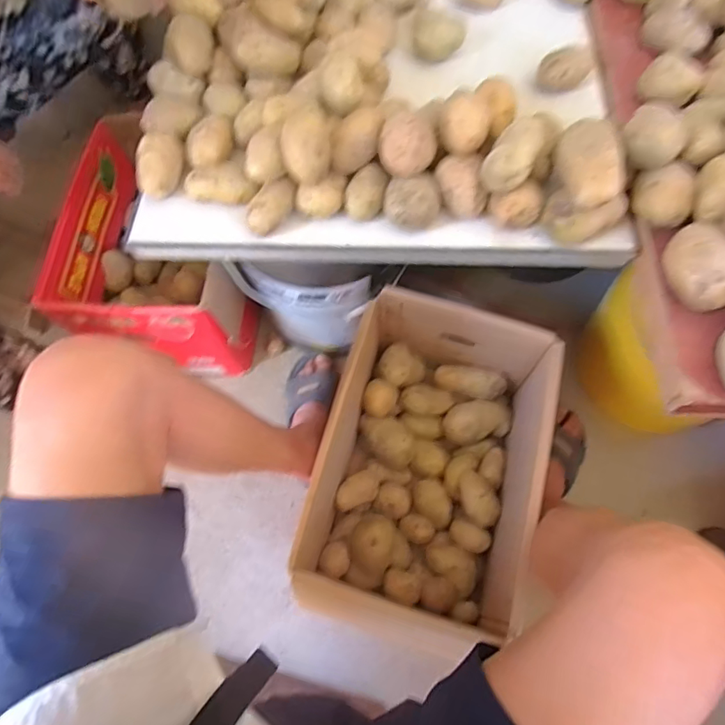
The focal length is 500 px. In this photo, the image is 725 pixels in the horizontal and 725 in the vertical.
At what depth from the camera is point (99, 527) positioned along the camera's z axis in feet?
1.38

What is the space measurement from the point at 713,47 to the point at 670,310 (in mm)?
398

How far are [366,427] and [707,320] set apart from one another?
496mm

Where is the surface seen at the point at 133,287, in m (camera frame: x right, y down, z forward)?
(-0.421, -0.137, 0.917)

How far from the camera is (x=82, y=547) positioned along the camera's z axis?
0.41 meters

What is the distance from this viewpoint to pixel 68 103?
0.91 meters

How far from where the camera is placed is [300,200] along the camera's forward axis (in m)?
0.57

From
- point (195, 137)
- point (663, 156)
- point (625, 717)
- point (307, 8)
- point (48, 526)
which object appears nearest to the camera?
point (625, 717)

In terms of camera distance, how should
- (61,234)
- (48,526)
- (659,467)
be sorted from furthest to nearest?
1. (659,467)
2. (61,234)
3. (48,526)

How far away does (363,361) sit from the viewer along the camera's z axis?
28.28 inches

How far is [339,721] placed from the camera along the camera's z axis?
0.45 m

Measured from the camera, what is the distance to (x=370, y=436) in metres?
0.81

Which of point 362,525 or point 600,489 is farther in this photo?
point 600,489

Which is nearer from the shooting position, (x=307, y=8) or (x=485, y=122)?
(x=485, y=122)

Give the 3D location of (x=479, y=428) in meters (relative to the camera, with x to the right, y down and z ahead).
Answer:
(0.192, 0.110, 0.816)

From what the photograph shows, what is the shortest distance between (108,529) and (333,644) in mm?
476

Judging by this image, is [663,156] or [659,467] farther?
[659,467]

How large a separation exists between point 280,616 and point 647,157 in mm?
793

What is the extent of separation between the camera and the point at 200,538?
834 mm

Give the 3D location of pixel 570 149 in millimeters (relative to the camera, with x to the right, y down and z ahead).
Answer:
(220, -225, 533)

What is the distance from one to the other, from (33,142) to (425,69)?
2.342 feet

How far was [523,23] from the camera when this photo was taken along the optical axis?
2.398ft
